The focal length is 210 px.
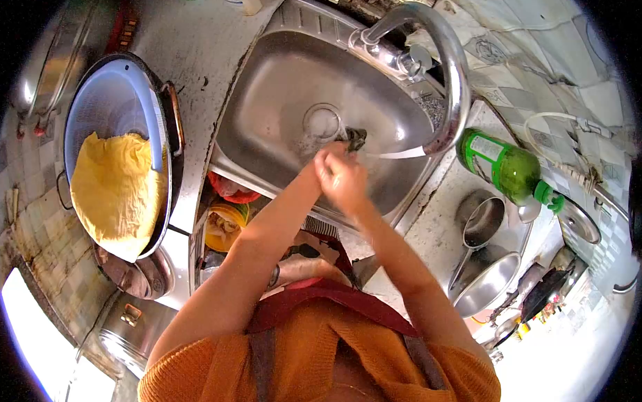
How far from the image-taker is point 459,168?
419mm

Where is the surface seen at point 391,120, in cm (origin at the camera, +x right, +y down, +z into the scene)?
(19.3, -22.3, 53.8)

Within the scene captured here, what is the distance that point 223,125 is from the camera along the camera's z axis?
507 mm

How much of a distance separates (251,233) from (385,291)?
0.43 meters

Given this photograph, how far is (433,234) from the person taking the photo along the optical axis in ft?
1.63

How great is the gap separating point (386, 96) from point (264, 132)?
337mm

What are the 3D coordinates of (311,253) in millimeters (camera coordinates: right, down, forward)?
(-24, 138, 551)

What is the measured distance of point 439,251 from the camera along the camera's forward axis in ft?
1.74

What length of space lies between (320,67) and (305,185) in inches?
11.68

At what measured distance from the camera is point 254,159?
0.57 m

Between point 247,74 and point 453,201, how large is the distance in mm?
588

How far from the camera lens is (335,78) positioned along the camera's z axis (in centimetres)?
47.2

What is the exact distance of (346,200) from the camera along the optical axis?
16.49 inches

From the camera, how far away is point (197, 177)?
0.39 meters

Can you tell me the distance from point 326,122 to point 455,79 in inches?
17.48

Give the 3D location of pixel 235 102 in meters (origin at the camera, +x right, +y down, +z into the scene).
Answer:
(-0.218, -0.254, 0.477)

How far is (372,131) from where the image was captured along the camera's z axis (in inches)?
21.60
